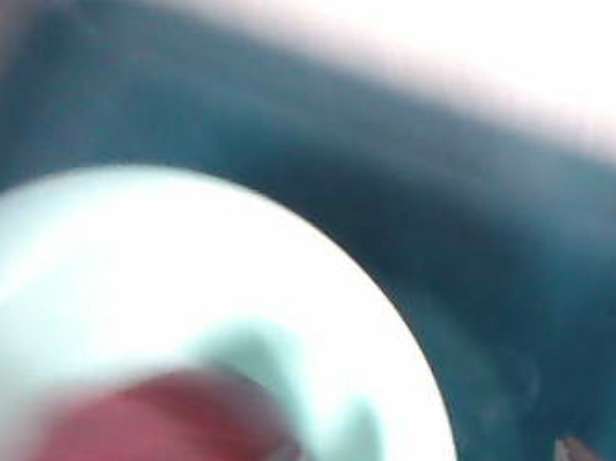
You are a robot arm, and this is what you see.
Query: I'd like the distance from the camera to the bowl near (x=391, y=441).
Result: About 182mm.
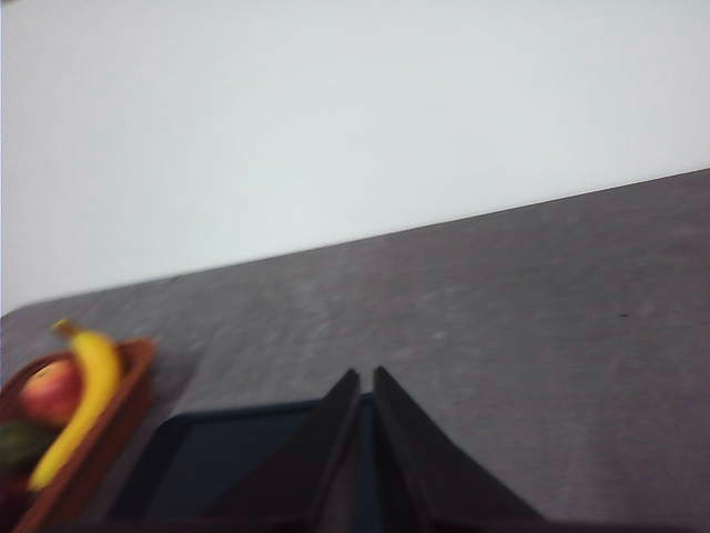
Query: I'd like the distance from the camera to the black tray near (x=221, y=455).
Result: About 483mm.
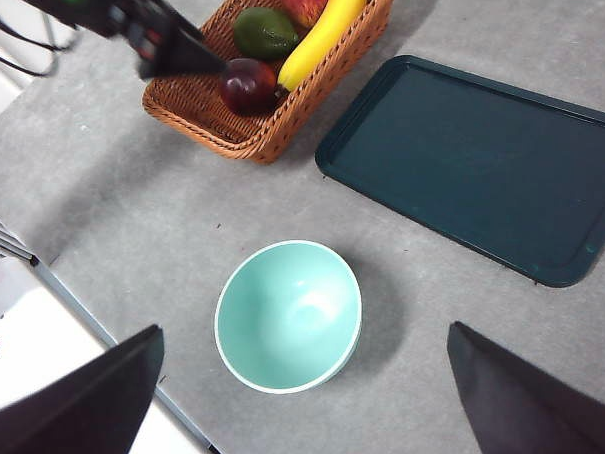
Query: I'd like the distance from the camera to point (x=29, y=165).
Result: About 629mm.
